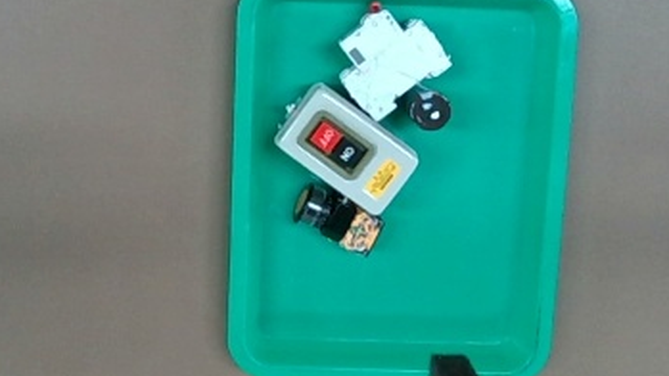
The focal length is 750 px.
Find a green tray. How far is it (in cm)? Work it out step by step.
Location: (457, 279)
Edges: (232, 172), (564, 186)
Size in the image = √((564 − 232)² + (186 − 172)²) = 332 px
Real size ≈ 26.2 cm
Depth = focal length × real size / size in the image = 750 × 26.2 / 332 = 59.2 cm
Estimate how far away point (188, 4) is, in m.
0.598
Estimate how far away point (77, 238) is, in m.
0.622
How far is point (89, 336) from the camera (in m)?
0.632
